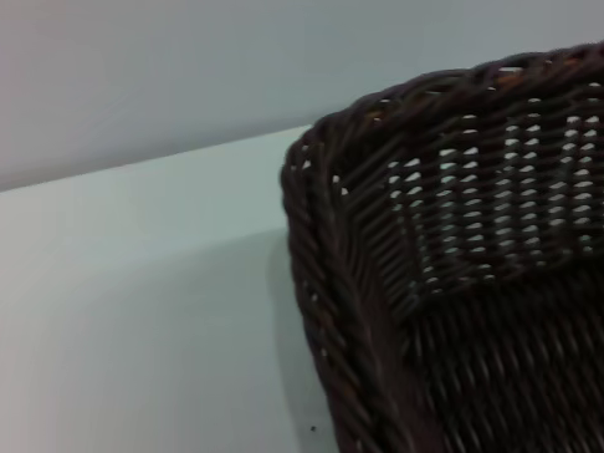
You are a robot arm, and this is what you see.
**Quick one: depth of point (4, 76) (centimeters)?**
About 35.2 centimeters from the camera.

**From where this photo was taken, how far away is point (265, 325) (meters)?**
0.335 meters from the camera.

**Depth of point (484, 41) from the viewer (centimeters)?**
It's about 43.3 centimeters away.

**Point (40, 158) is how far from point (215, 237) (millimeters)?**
They're about 103 millimeters apart.

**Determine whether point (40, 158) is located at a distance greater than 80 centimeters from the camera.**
No

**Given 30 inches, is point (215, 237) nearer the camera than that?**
Yes

